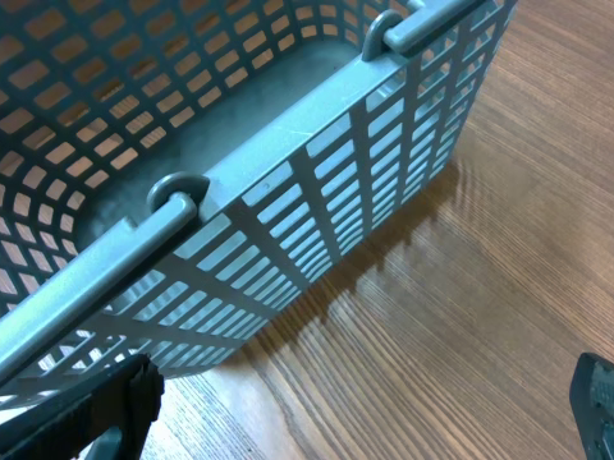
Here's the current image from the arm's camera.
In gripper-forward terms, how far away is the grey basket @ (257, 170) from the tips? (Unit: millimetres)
68 millimetres
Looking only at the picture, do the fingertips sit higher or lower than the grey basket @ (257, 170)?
Lower
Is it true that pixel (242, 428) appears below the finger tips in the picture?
Yes
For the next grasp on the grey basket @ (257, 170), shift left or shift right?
Left
